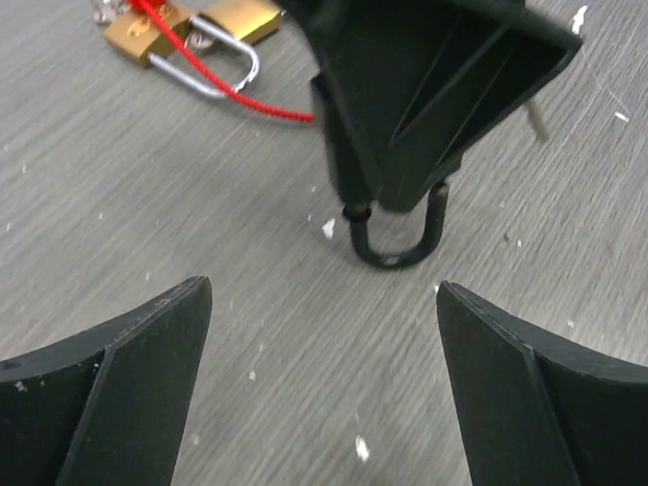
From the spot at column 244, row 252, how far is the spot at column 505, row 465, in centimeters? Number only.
16.0

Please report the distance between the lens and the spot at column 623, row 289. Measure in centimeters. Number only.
19.7

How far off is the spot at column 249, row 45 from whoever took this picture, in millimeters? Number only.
301

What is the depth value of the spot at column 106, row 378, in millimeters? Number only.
80

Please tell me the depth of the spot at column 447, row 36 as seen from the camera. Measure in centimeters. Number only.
11.0

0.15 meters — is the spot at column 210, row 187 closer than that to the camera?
No

